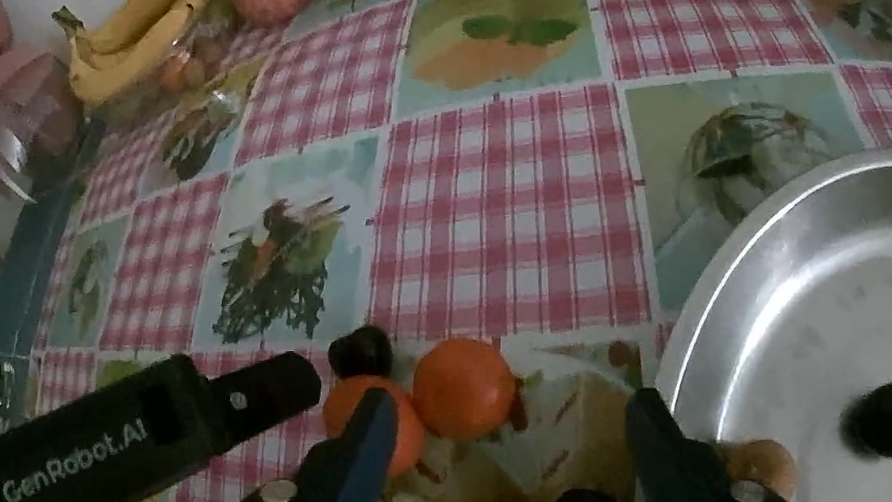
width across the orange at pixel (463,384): 3.6cm
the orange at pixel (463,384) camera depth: 15.8cm
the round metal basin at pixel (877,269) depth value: 15.6cm
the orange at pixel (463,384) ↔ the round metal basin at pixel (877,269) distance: 16.9cm
